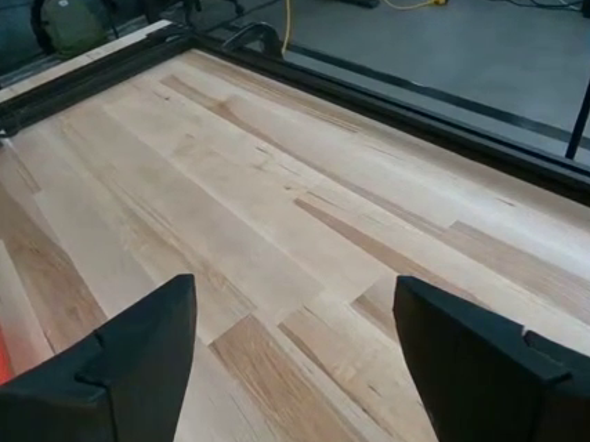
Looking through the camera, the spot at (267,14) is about 3.36 metres away.
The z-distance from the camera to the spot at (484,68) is 2.34 metres.
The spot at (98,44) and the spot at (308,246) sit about 3.46 metres from each other.
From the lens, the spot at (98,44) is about 3.19 metres away.
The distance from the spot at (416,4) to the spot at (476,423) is 3.37 metres.
